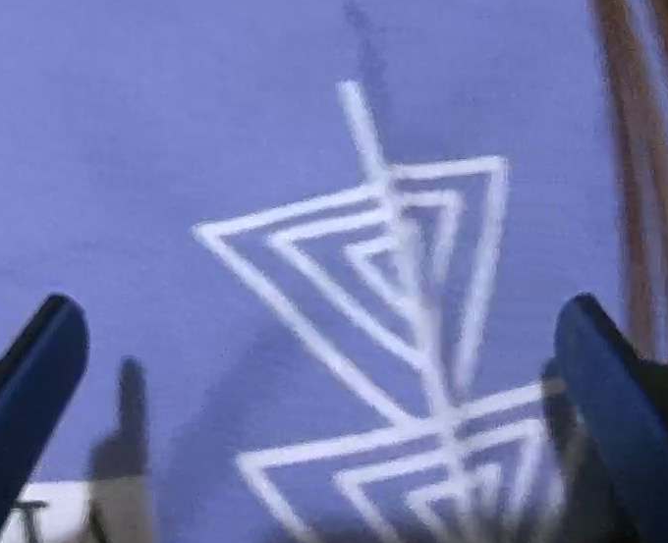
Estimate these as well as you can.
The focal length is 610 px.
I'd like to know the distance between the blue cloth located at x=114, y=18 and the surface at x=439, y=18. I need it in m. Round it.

Approximately 0.11 m.

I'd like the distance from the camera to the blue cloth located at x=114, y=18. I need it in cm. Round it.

I'd estimate 18 cm.

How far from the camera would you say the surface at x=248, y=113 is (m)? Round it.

0.17 m from the camera.

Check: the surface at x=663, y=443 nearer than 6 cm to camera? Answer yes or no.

no

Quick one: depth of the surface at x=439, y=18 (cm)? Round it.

Depth: 18 cm.

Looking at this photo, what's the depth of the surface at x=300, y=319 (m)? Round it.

Close to 0.15 m.

